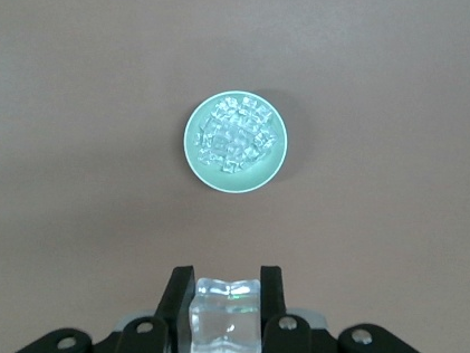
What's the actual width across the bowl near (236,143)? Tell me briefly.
Just about 13.7 cm.
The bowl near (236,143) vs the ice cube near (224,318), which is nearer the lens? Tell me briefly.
The closer one is the ice cube.
